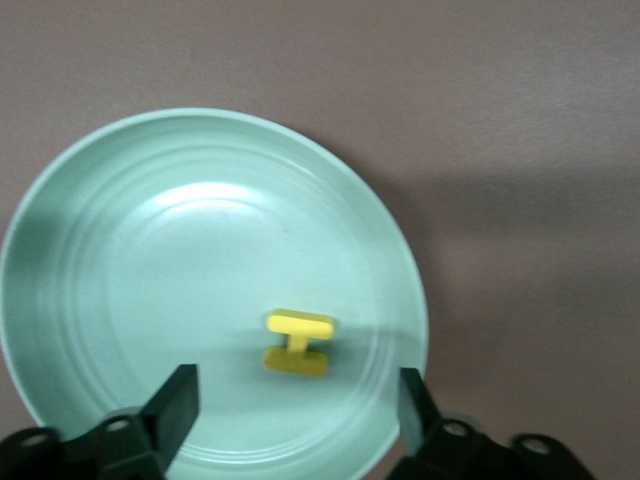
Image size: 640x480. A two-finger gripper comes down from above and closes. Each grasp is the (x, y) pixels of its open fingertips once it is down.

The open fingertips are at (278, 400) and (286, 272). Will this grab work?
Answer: Yes

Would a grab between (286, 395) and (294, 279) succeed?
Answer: Yes

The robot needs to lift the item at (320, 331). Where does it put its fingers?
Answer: [[283, 398], [318, 280]]

